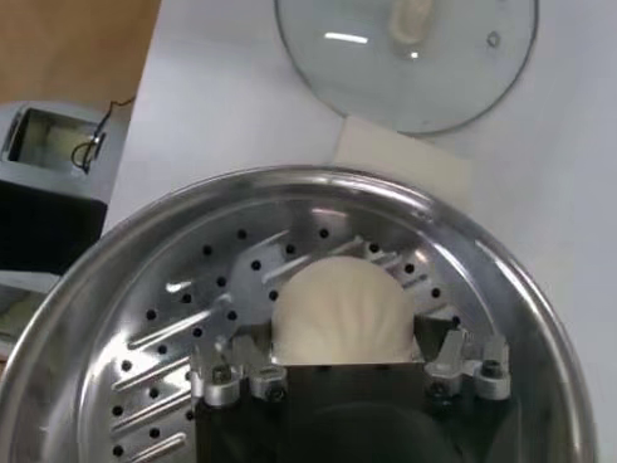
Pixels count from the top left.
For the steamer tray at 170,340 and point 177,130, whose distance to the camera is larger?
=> point 177,130
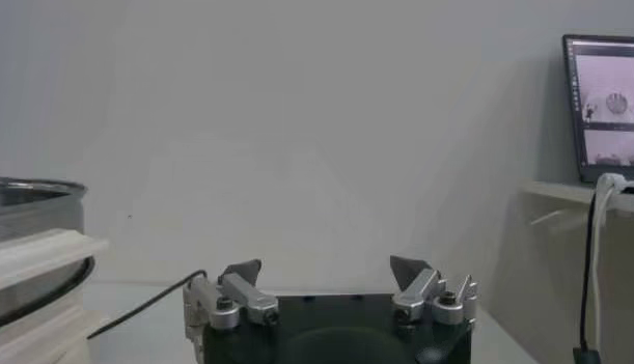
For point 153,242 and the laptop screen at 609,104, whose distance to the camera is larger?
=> point 153,242
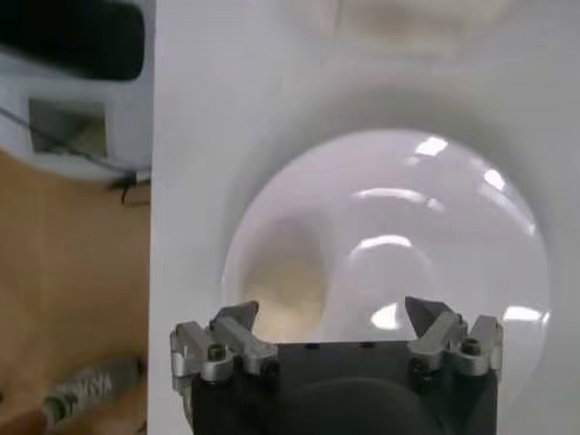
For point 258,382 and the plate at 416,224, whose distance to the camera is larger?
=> the plate at 416,224
